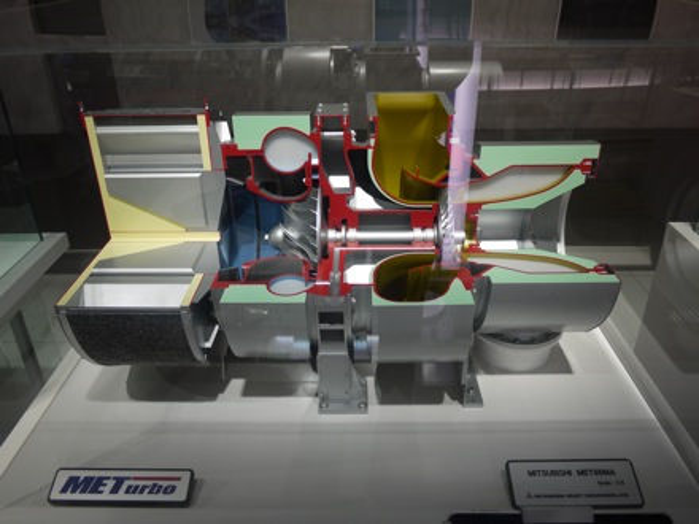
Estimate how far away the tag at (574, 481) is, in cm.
64.1
